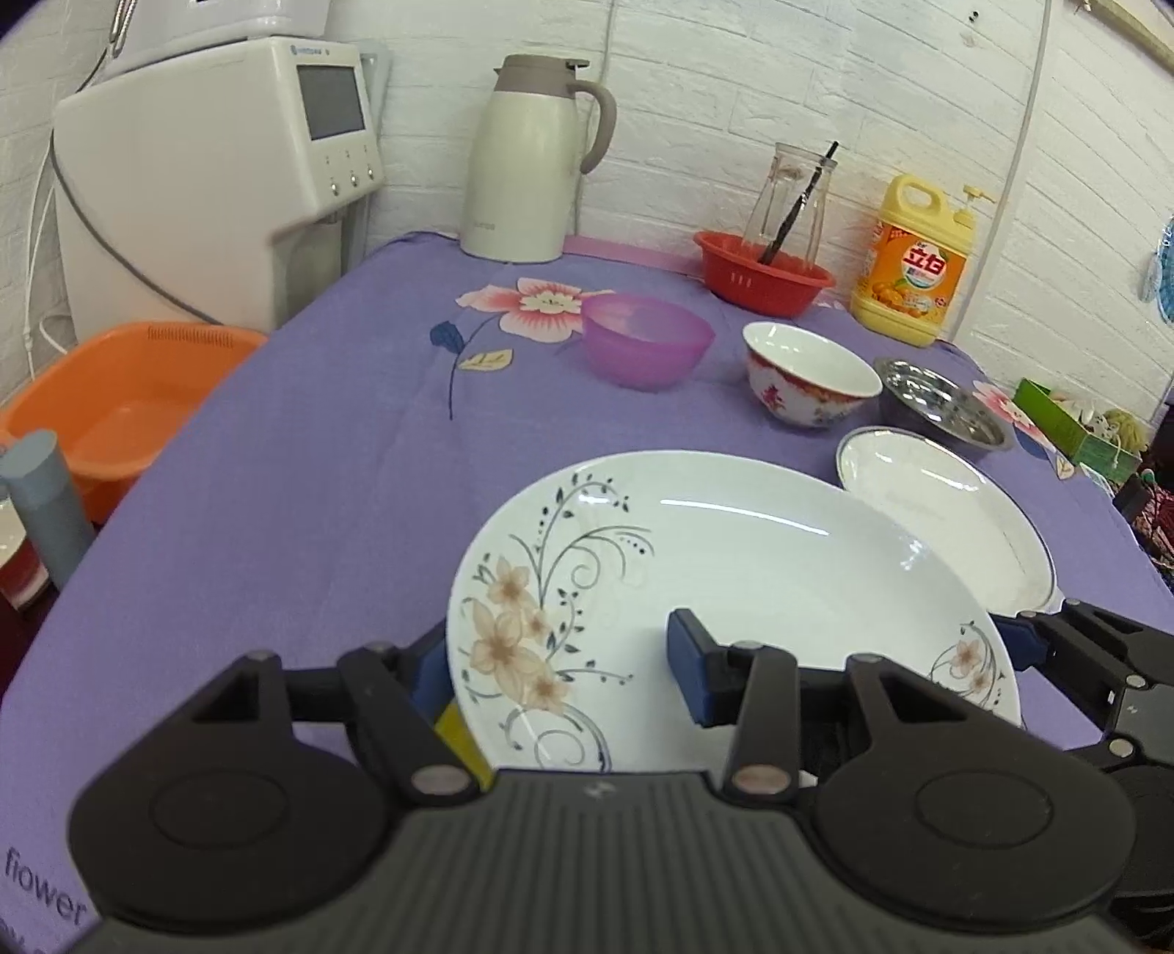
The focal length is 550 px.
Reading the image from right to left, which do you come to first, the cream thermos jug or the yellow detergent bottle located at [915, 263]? The yellow detergent bottle.
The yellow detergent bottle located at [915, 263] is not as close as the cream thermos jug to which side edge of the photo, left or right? Left.
